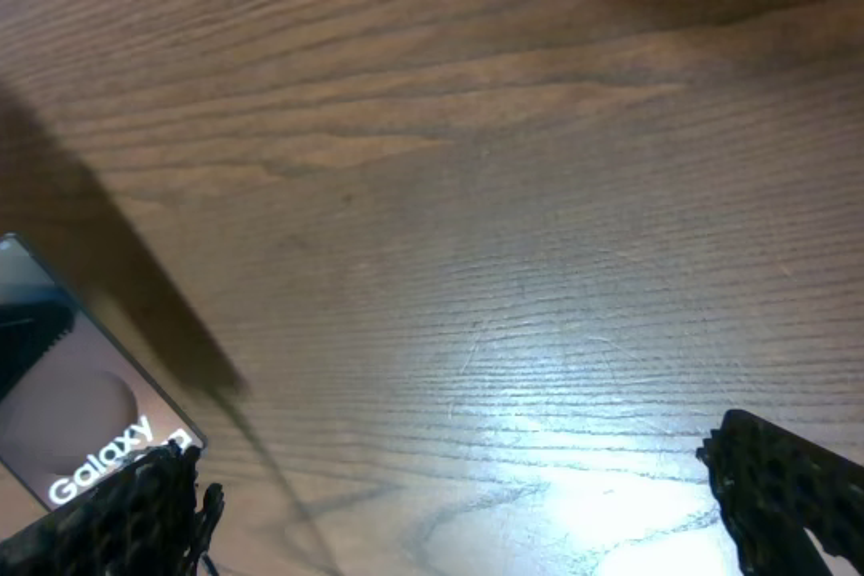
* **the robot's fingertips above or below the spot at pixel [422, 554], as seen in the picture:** above
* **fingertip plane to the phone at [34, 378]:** 14.9 centimeters
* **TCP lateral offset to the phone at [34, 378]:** 20.8 centimeters left
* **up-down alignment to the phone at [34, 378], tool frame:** 8.3 centimeters down
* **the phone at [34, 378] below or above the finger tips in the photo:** above
